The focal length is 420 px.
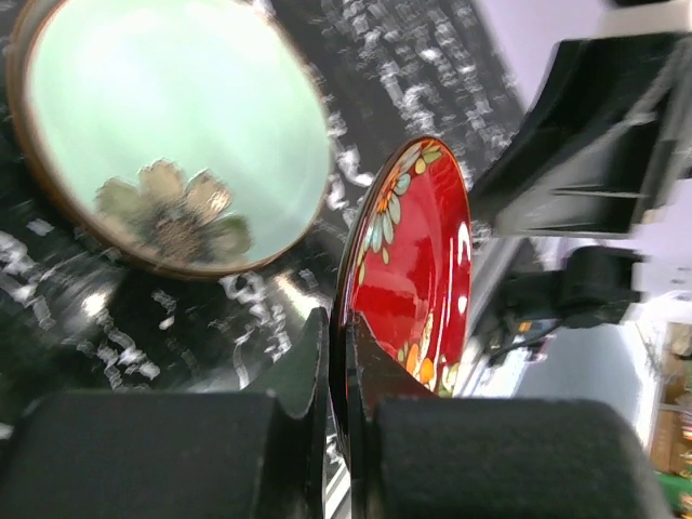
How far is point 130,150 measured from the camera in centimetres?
25.8

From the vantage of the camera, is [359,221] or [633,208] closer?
[359,221]

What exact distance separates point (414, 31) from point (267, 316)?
1.304 feet

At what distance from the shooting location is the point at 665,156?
0.713 feet

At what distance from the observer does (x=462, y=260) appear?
0.237m

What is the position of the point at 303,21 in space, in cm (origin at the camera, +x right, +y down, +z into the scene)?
(-4.3, -23.3, 40.2)

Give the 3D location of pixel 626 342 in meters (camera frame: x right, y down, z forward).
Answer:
(0.560, 0.158, 0.837)

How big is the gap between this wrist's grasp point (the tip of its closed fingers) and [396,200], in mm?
57

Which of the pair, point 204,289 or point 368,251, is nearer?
point 368,251

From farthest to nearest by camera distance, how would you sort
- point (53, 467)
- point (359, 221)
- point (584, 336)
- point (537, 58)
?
point (584, 336), point (537, 58), point (359, 221), point (53, 467)

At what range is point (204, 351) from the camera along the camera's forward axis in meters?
0.305

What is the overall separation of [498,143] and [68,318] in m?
0.569

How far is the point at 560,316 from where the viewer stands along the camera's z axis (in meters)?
0.498

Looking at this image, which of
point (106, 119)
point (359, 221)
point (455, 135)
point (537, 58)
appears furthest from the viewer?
point (537, 58)

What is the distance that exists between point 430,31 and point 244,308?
1.420 ft

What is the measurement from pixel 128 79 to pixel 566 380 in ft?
2.249

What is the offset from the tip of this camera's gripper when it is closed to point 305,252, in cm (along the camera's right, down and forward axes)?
(-3.5, -2.9, 22.3)

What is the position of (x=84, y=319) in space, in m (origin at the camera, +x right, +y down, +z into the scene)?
(-0.163, 0.035, 0.260)

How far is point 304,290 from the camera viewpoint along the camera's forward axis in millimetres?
367

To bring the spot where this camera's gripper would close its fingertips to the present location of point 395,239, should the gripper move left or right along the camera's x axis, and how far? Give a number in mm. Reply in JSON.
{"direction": "right", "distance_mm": 22}

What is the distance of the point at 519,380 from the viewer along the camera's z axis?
564 millimetres

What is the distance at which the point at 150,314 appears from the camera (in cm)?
28.5

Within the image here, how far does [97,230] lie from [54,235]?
4.7 cm

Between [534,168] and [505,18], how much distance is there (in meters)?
0.520

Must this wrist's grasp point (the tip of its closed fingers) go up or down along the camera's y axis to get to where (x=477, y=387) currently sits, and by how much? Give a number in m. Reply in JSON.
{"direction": "down", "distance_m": 0.129}

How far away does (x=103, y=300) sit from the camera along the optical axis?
0.877ft
